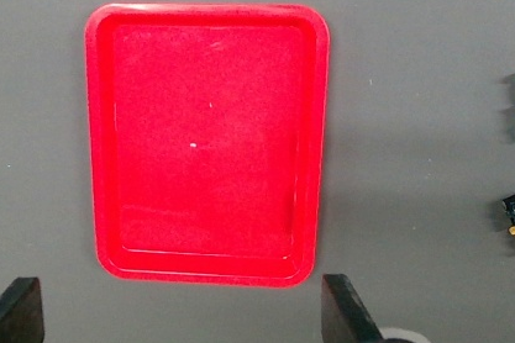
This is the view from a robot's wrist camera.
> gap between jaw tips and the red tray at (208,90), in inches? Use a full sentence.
The red tray at (208,90) lies roughly 16.0 in from the fingertips.
